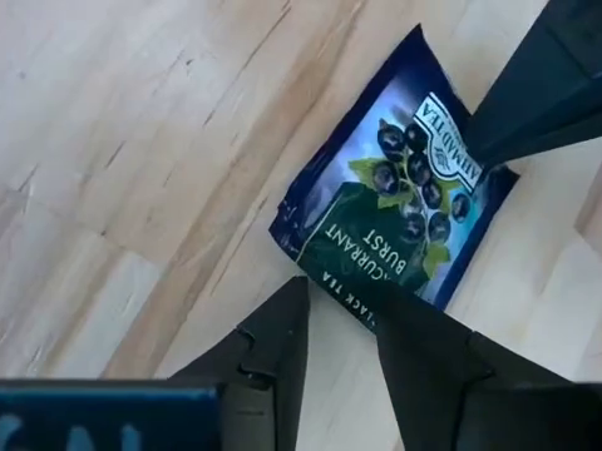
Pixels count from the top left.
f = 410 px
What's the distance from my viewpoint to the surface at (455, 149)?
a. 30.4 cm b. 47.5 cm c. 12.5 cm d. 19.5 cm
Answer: c. 12.5 cm
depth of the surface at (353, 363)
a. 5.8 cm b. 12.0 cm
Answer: b. 12.0 cm
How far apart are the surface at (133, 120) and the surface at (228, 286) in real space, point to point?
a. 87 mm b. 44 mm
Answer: b. 44 mm
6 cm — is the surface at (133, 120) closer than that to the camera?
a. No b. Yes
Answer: a. No
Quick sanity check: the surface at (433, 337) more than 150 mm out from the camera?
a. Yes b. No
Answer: b. No
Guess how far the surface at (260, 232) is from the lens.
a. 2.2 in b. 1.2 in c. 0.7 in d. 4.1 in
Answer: d. 4.1 in
